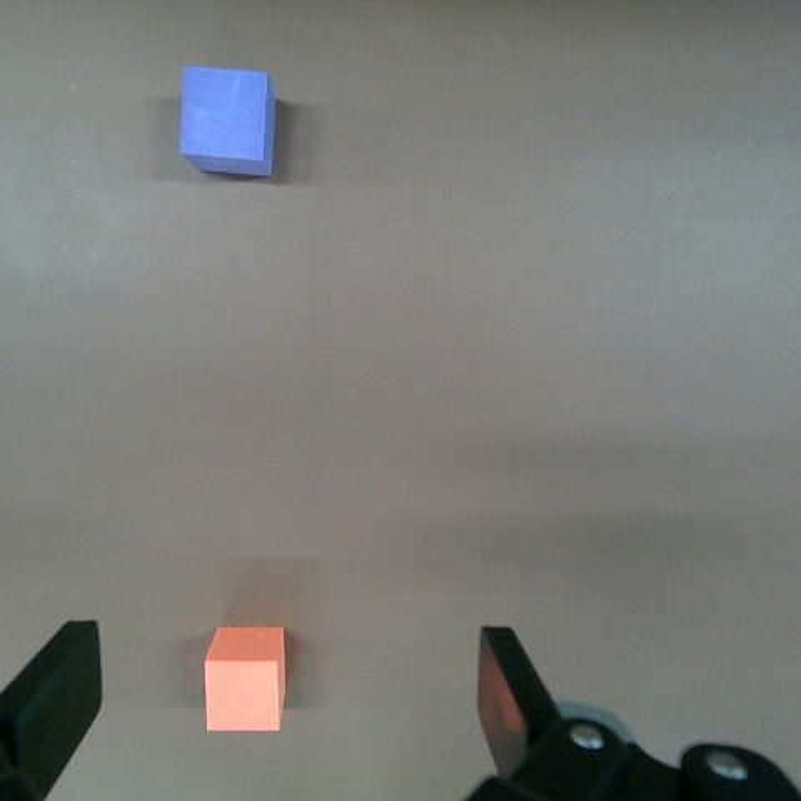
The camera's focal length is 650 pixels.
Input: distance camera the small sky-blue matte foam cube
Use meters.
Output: 0.457 m
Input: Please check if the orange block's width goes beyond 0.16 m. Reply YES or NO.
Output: NO
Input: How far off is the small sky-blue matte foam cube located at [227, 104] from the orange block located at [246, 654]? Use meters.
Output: 0.432 m
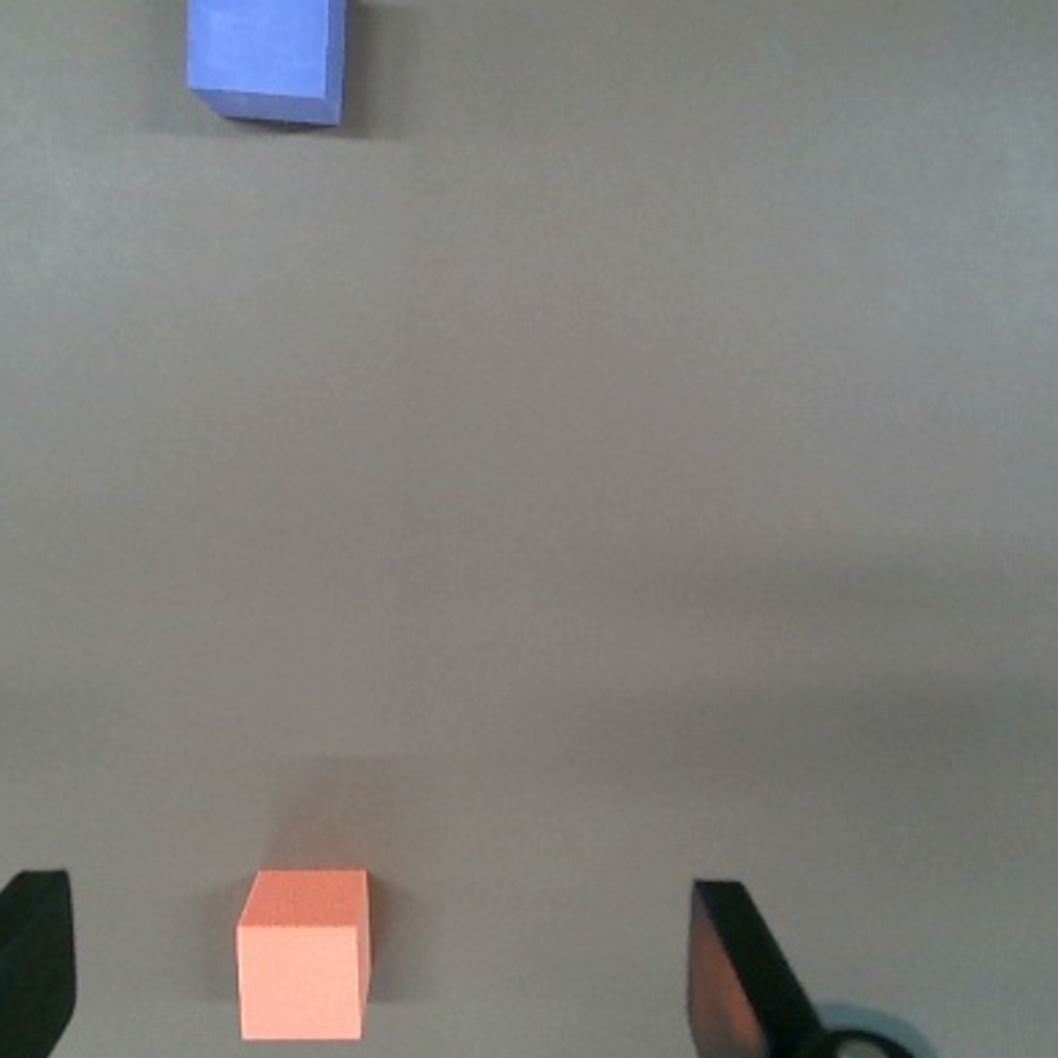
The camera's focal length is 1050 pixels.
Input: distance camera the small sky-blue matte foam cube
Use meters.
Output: 0.446 m
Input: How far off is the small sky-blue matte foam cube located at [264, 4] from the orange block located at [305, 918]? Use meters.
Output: 0.432 m
